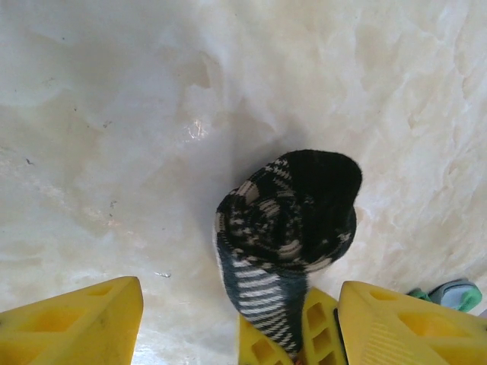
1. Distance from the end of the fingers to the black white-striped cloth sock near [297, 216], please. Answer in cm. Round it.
5
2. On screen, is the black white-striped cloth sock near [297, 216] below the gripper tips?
no
